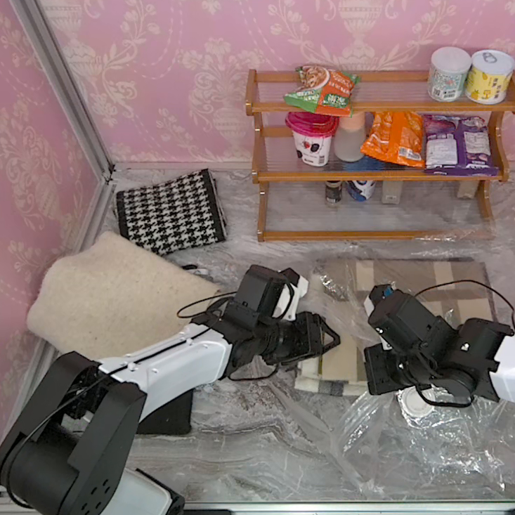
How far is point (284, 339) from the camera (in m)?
0.776
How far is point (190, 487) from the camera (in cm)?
80.2
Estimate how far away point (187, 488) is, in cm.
80.1
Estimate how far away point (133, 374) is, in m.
0.499
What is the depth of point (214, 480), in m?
0.808
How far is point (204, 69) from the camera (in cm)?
106.2
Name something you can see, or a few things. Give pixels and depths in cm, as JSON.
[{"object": "black white houndstooth scarf", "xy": [180, 213], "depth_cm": 108.5}, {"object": "red green snack packet", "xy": [322, 89], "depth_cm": 89.1}, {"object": "pink lid yogurt cup", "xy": [313, 133], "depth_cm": 96.2}, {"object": "green white cup can", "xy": [448, 84], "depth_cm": 90.0}, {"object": "small white bottle on shelf", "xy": [350, 132], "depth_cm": 98.0}, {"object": "wooden three-tier shelf", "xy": [311, 126], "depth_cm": 95.2}]
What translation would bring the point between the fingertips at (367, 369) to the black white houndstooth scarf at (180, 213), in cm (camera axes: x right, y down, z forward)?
-36.8, -24.5, 26.4
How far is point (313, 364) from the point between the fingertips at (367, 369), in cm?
10.8
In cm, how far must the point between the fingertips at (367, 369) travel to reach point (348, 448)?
13.4
